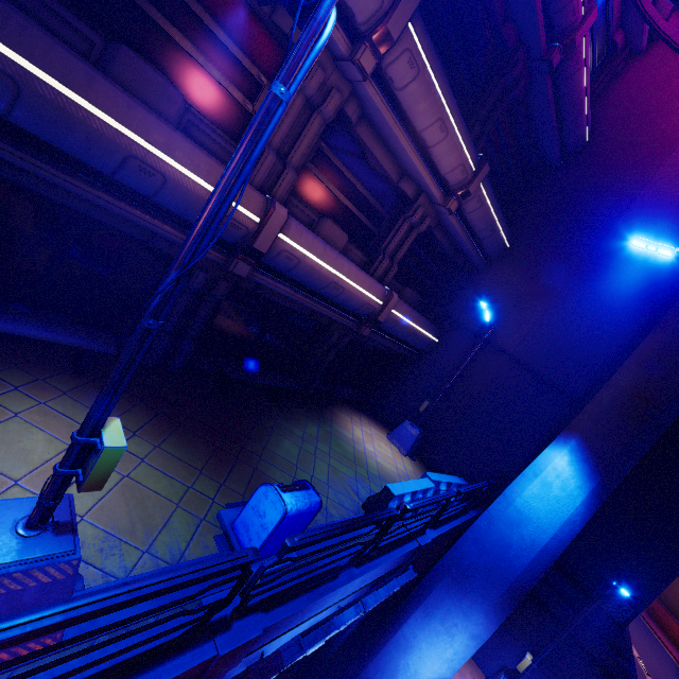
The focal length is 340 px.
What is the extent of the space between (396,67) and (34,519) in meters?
9.01

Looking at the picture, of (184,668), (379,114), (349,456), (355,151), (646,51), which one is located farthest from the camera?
(646,51)

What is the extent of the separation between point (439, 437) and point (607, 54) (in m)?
15.9

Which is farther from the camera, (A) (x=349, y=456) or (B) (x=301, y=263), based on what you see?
(A) (x=349, y=456)

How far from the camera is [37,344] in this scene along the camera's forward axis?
6.42 metres

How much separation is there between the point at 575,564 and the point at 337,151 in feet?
49.1

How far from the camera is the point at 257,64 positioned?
6.49 m

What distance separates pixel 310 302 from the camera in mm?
9297

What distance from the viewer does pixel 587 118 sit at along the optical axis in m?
12.1

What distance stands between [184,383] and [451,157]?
908 centimetres

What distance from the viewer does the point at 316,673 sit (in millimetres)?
8562

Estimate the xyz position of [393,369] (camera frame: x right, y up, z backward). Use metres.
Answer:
(2.40, -1.35, -15.20)

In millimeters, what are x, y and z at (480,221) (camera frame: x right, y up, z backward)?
(4843, 4075, -11695)

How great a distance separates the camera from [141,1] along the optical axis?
16.9 ft

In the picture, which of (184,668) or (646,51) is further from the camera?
(646,51)

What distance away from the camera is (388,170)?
9.51m

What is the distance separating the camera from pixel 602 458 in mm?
8289

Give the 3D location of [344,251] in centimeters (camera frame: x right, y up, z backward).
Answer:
(14, 259, -1004)

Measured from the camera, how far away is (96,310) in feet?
23.3

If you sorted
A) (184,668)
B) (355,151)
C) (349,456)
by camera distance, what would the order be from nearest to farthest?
(184,668) < (355,151) < (349,456)

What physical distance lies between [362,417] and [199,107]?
36.5 ft

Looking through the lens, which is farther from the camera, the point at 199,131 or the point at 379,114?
the point at 379,114

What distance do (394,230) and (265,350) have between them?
5.50 meters
